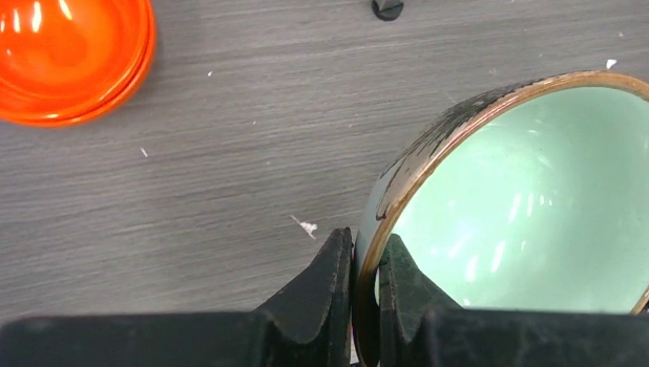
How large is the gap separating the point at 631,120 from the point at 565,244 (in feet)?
0.18

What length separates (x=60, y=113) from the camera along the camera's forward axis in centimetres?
25.3

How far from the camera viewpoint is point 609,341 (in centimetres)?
3.1

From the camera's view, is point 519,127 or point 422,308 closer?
point 422,308

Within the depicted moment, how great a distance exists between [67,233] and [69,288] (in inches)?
1.41

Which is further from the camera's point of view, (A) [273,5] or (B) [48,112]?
(A) [273,5]

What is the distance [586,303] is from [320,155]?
0.20m

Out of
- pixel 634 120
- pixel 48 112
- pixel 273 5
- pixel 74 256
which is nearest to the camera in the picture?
pixel 634 120

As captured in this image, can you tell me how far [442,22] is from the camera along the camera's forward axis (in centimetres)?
34.2

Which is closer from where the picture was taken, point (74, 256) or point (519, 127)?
point (519, 127)

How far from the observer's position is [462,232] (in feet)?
0.53

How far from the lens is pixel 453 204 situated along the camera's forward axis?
0.16 meters

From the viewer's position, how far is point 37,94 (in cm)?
27.1

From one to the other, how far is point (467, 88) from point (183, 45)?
0.683 ft

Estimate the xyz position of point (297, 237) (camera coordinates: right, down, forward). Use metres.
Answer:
(-0.018, 0.038, 0.320)

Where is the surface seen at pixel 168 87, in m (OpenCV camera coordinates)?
(-0.105, -0.066, 0.323)

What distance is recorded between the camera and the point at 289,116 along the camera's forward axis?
1.073ft

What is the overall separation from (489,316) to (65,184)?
1.091 feet

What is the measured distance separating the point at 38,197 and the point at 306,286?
0.917 feet

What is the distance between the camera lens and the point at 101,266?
0.31 metres

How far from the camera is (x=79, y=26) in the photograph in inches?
10.94

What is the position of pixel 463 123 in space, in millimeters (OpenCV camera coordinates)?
(34, -15, 106)

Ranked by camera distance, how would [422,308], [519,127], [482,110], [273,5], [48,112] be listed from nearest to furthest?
1. [422,308]
2. [482,110]
3. [519,127]
4. [48,112]
5. [273,5]
